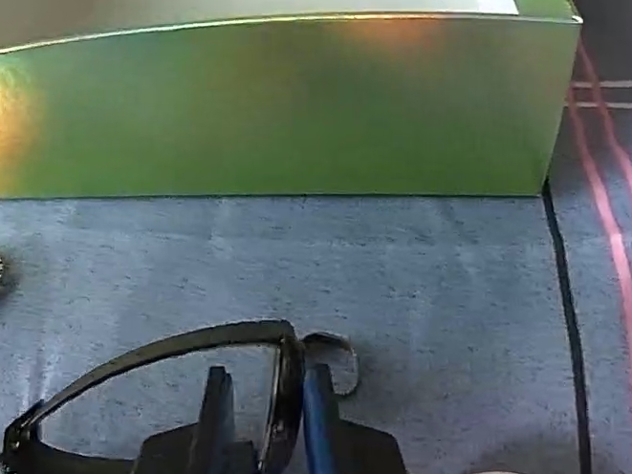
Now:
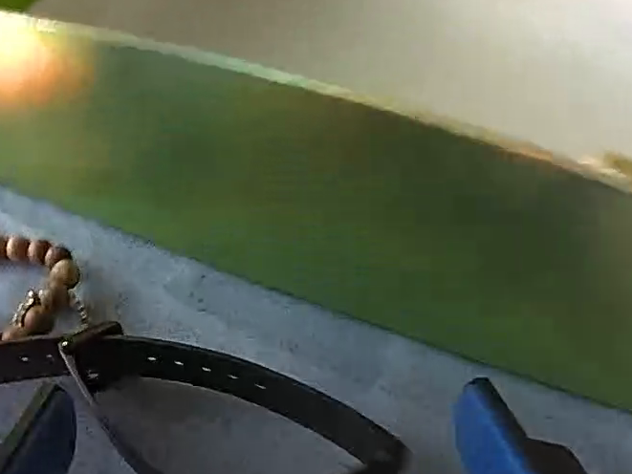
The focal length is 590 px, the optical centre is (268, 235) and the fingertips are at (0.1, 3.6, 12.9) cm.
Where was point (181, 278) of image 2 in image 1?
[71, 213]
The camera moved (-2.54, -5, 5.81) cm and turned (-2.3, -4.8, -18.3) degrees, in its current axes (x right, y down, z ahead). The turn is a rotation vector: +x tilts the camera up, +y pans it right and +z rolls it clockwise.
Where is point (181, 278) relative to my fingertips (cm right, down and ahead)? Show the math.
Match in image 1: (71, 213)
Lens distortion: small
Without the rotation = (71, 213) rotated by (2.3, 4.8, 18.3) degrees = (143, 138)
Disparity in y = 138 - 278 = -140 px
Pixels from centre = 138 - 235 = -97 px
Depth = (focal length · move down - pixels from centre · move ahead) / disparity = (590 · (-5) - (-97) · 5.81) / (-140) = (-2950 - (-563.57)) / (-140) = -2386.43 / (-140) = 17.0 cm
Right of the camera = (x - centre x) · depth / focal length = (181 - 268) · 17.0 / 590 = -2.5 cm
Down from the camera = (y - centre y) · depth / focal length = (278 - 235) · 17.0 / 590 = 1.2 cm
From the fingertips = (right, down, depth) - fingertips = (-2.5, 1.2, 17.0) - (0.1, 3.6, 12.9) = (-2.6, -2.4, 4.1) cm
Between the fingers? no
